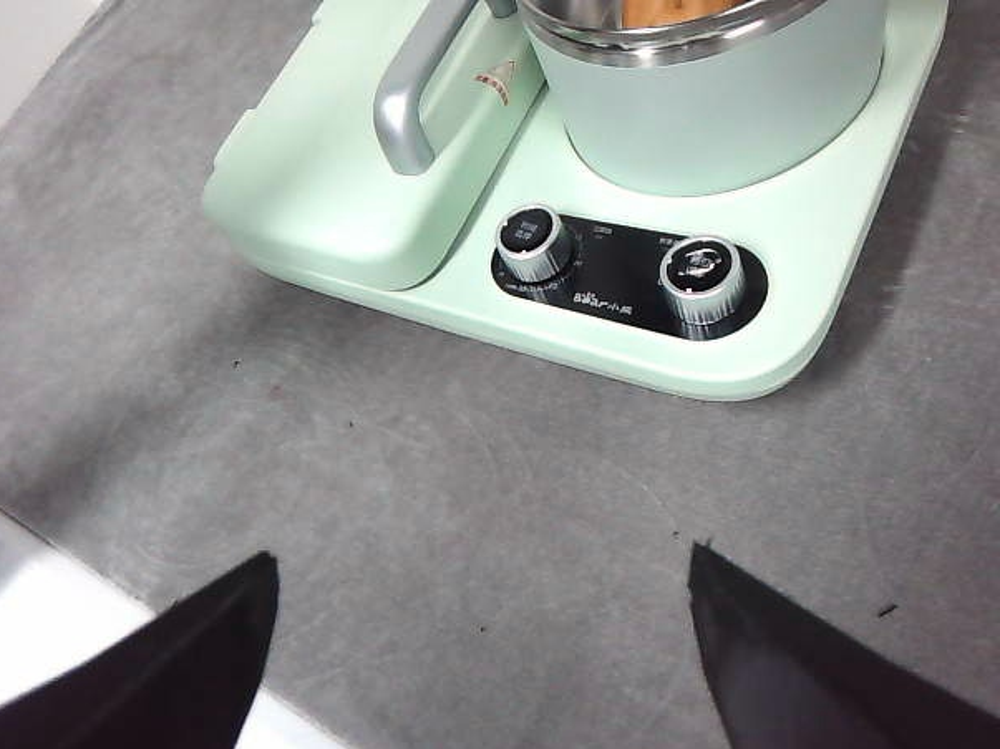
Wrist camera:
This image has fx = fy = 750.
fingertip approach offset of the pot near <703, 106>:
22.3 cm
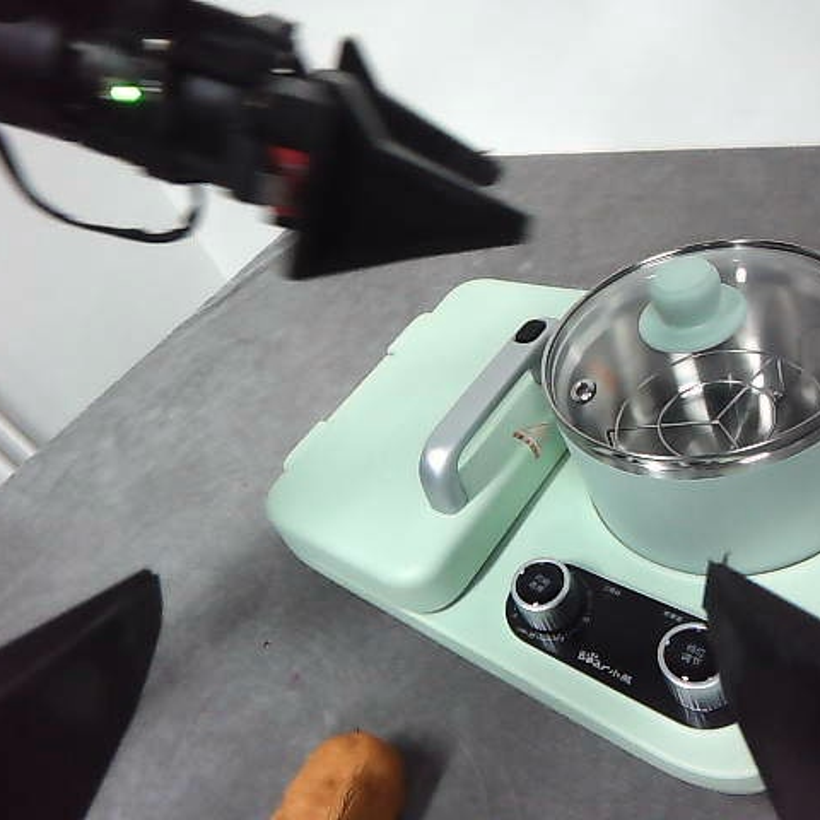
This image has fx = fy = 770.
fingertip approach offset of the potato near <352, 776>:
20.1 cm
